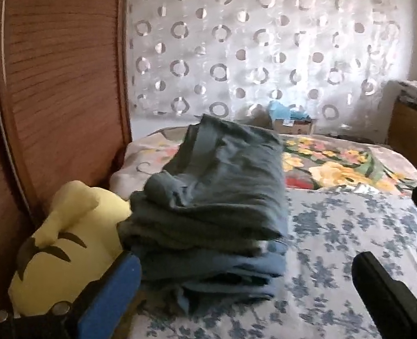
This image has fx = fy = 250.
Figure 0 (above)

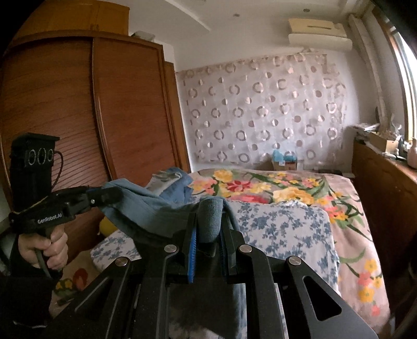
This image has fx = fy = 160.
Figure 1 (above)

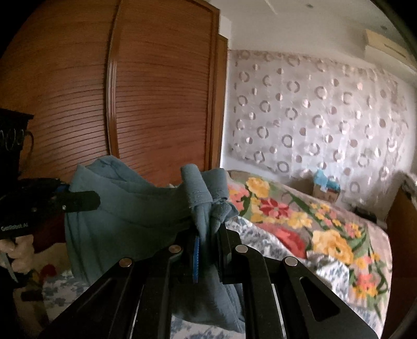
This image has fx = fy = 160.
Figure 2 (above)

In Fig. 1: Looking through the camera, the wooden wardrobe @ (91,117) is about 73.6 centimetres away.
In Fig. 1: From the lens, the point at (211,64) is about 185.8 centimetres away.
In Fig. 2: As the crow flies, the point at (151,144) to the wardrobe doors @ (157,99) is 24.2 centimetres.
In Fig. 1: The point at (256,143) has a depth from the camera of 202.0 centimetres.
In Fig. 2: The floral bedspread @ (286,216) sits 81.1 centimetres from the camera.
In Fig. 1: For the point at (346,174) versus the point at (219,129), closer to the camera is the point at (346,174).
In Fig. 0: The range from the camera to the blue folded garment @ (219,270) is 21.8 centimetres.
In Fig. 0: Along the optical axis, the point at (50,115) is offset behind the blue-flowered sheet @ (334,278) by 33.2 centimetres.
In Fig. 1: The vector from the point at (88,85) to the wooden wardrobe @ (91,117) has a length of 20.8 centimetres.
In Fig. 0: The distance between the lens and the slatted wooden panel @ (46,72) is 54.8 centimetres.
